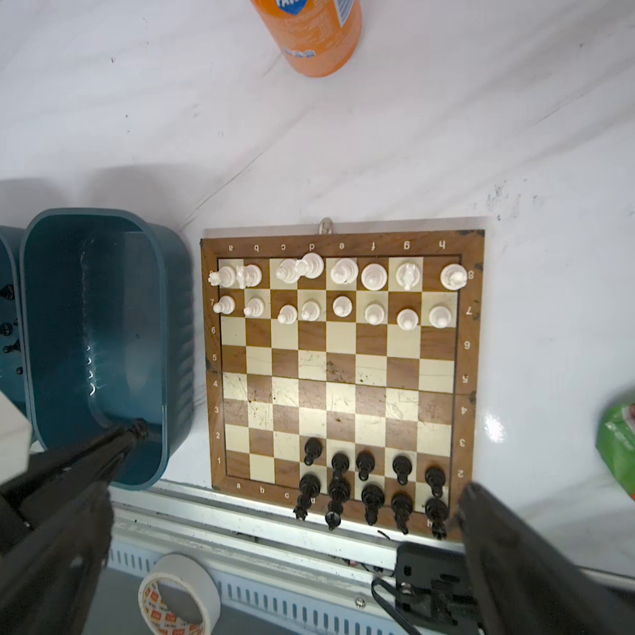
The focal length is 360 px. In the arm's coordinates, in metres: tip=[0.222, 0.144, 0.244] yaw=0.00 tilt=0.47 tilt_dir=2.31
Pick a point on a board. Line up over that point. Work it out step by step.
Board: pixel (349, 382)
Where the gripper would land: (361, 332)
Error right in the picture ≈ -0.009 m
Error up in the picture ≈ -0.042 m
Picture right, in the arm's axes = (cos(yaw), sin(yaw)) = (cos(0.00), sin(0.00)) = (1.000, 0.000)
Picture up, in the arm's axes = (-sin(yaw), cos(yaw)) = (0.000, 1.000)
Move = error right × picture right + error up × picture up = -0.009 × (1.000, 0.000) + (-0.042) × (0.000, 1.000) = (-0.009, -0.042) m
Goal = tip + move = (0.222, 0.144) + (-0.009, -0.042) = (0.213, 0.102) m
Distance to move = √((-0.009)² + (-0.042)²) = 0.043 m
Lined up already (within 0.02 m)? 0.043 ≥ 0.02, so no
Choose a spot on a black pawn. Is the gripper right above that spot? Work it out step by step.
Black pawn: pixel (402, 464)
Where the gripper would land: (361, 332)
Error right in the picture ≈ 0.037 m
Error up in the picture ≈ -0.101 m
Picture right, in the arm's axes = (cos(yaw), sin(yaw)) = (cos(0.00), sin(0.00)) = (1.000, 0.000)
Picture up, in the arm's axes = (-sin(yaw), cos(yaw)) = (0.000, 1.000)
Move = error right × picture right + error up × picture up = 0.037 × (1.000, 0.000) + (-0.101) × (0.000, 1.000) = (0.037, -0.101) m
Goal = tip + move = (0.222, 0.144) + (0.037, -0.101) = (0.259, 0.043) m
Distance to move = √(0.037² + (-0.101)²) = 0.108 m
Lined up (within 0.02 m)? 0.108 ≥ 0.02, so no
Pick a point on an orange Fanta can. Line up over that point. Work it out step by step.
Orange Fanta can: pixel (314, 27)
Where the gripper would land: (361, 332)
Error right in the picture ≈ -0.028 m
Error up in the picture ≈ 0.193 m
Picture right, in the arm's axes = (cos(yaw), sin(yaw)) = (cos(0.00), sin(0.00)) = (1.000, 0.000)
Picture up, in the arm's axes = (-sin(yaw), cos(yaw)) = (0.000, 1.000)
Move = error right × picture right + error up × picture up = -0.028 × (1.000, 0.000) + 0.193 × (0.000, 1.000) = (-0.028, 0.193) m
Goal = tip + move = (0.222, 0.144) + (-0.028, 0.193) = (0.194, 0.337) m
Distance to move = √((-0.028)² + 0.193²) = 0.195 m
Lined up already (within 0.02 m)? 0.195 ≥ 0.02, so no
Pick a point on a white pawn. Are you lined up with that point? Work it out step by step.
White pawn: pixel (226, 305)
Where the gripper would land: (361, 332)
Error right in the picture ≈ -0.123 m
Error up in the picture ≈ 0.017 m
Picture right, in the arm's axes = (cos(yaw), sin(yaw)) = (cos(0.00), sin(0.00)) = (1.000, 0.000)
Picture up, in the arm's axes = (-sin(yaw), cos(yaw)) = (0.000, 1.000)
Move = error right × picture right + error up × picture up = -0.123 × (1.000, 0.000) + 0.017 × (0.000, 1.000) = (-0.123, 0.017) m
Goal = tip + move = (0.222, 0.144) + (-0.123, 0.017) = (0.099, 0.161) m
Distance to move = √((-0.123)² + 0.017²) = 0.124 m
Lined up (within 0.02 m)? 0.124 ≥ 0.02, so no
